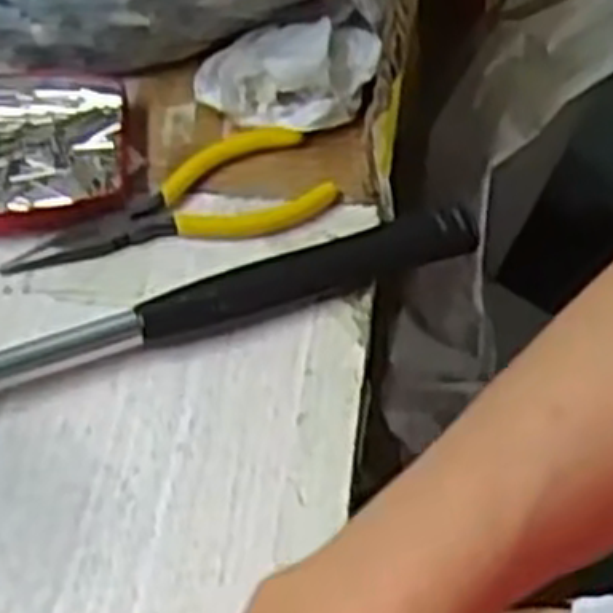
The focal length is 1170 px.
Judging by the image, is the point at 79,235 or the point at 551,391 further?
the point at 79,235

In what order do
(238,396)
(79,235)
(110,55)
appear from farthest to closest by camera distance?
(110,55)
(79,235)
(238,396)

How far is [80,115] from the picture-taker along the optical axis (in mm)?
494

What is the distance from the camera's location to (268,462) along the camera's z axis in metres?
0.40

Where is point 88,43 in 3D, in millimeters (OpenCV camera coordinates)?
(-92, -110, 490)

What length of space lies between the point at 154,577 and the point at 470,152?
37.5 cm

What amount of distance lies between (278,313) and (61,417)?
0.08m

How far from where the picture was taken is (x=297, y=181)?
0.48 meters

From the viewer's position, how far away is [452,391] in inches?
28.36

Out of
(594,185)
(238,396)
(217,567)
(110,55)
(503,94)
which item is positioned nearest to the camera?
(217,567)

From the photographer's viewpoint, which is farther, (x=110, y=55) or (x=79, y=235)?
(x=110, y=55)

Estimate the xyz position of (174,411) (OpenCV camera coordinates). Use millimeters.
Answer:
(-45, 35, 408)

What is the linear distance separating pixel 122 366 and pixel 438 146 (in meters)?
0.33

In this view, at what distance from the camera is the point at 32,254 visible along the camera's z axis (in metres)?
0.45

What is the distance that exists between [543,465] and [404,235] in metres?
0.15

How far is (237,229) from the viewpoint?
45.7 cm

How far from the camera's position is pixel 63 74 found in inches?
19.67

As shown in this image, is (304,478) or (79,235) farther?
(79,235)

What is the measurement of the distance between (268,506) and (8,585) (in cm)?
8.2

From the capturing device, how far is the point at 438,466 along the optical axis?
12.82 inches

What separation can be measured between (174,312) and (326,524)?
0.10m

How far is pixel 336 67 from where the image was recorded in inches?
19.25

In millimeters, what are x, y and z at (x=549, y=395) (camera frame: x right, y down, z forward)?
(68, 25, 324)
